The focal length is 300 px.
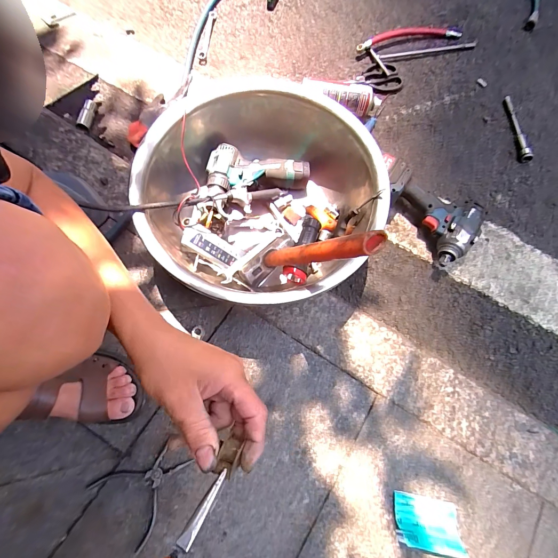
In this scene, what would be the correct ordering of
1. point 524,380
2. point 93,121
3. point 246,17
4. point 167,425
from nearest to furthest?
point 167,425
point 524,380
point 93,121
point 246,17

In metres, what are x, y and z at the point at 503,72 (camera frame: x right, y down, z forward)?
(0.599, -0.551, 0.809)

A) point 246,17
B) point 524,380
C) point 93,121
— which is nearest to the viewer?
point 524,380

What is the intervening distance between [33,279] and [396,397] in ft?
1.786

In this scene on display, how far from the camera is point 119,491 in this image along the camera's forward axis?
46.2cm

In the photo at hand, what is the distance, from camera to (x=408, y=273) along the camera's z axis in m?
0.604

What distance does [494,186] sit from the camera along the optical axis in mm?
680

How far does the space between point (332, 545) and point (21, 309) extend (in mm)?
537

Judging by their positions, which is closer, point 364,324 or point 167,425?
point 167,425

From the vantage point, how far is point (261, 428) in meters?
0.250

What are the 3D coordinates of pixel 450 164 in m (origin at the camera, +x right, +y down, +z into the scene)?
(0.389, -0.260, 0.689)

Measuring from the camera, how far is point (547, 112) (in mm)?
762

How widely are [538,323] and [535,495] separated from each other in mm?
290

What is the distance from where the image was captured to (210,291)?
17.37 inches

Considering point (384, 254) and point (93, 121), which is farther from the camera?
point (93, 121)

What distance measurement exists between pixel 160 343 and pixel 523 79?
3.510 ft

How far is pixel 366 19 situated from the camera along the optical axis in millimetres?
842

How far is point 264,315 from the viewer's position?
56.9 cm

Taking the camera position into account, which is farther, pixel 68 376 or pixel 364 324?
pixel 364 324

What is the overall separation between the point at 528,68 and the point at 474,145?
1.114 feet

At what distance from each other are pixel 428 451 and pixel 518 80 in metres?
0.922

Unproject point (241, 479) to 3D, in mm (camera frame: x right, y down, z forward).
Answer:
(-58, 317, 479)

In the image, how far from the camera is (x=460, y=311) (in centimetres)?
58.4
